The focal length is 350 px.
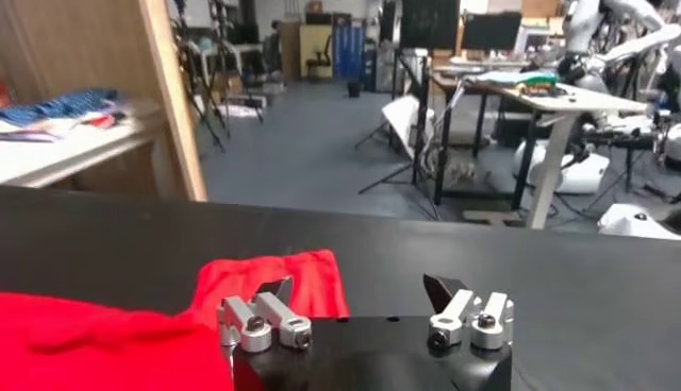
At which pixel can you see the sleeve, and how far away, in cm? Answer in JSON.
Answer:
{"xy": [239, 278], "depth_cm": 35.1}

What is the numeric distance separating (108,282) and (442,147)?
190.0cm

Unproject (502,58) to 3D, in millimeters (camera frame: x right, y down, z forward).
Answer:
(1443, -1286, 3143)

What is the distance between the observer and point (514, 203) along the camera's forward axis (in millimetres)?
2130

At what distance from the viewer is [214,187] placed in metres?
2.551

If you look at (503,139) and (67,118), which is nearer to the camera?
(67,118)

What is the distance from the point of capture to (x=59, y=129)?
805mm

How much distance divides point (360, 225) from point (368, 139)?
123.00 inches

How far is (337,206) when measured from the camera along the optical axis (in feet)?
7.351

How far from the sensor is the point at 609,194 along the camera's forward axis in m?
2.338

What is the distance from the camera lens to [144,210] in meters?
0.492

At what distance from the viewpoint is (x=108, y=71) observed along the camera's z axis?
1.252 metres

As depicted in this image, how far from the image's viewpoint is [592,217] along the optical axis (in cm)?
207.5

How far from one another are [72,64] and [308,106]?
3.760 metres

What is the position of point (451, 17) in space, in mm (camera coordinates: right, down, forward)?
(537, -910, 1722)

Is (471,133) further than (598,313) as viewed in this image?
Yes

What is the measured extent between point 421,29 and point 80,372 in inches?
77.37

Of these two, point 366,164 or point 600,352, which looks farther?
point 366,164
